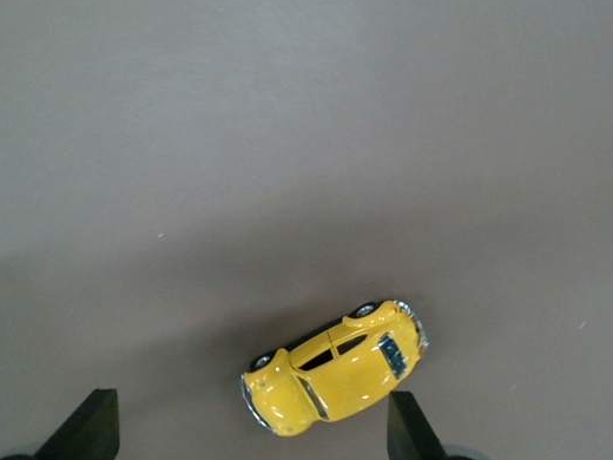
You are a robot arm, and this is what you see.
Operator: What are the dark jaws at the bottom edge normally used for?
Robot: Gripping and holding objects.
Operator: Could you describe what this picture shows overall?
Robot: A small yellow toy car with silver bumpers rests on a plain greyish-brown surface. Two dark gripper fingers reach in from the bottom edge, and a soft shadow falls across the surface near the car.
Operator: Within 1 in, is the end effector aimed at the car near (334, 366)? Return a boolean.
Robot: False
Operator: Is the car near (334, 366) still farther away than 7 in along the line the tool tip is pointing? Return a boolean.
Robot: False
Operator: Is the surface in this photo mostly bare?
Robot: Yes, most of the surface is empty.
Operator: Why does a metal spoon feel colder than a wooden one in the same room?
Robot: Metal conducts heat away from your hand faster than wood does.
